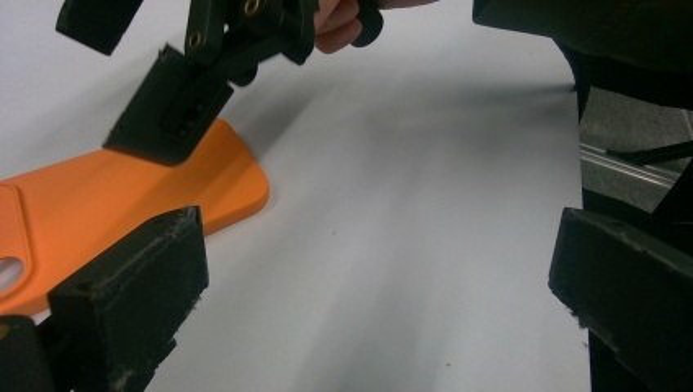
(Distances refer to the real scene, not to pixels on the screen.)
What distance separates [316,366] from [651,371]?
11.4 centimetres

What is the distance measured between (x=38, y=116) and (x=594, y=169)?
4.933ft

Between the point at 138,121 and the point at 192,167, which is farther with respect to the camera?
the point at 192,167

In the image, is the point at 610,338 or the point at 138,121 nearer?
the point at 610,338

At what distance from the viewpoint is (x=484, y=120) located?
264mm

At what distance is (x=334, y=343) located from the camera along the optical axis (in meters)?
0.153

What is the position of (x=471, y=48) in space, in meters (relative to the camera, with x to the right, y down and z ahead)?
(0.117, -0.138, 0.330)

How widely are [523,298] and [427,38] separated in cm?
25.5

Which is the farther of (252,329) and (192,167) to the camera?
(192,167)

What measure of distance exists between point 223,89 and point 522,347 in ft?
0.541

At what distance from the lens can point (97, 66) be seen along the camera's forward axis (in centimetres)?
25.7

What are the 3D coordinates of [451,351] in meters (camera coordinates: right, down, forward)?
(0.046, 0.069, 0.156)

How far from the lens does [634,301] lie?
6.7cm

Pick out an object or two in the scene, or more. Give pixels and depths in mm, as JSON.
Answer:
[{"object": "case", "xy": [123, 203], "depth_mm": 173}]

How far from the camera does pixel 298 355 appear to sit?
0.488 ft

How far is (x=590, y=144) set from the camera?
134.4 centimetres

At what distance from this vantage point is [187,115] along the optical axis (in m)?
0.114

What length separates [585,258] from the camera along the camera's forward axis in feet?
0.252
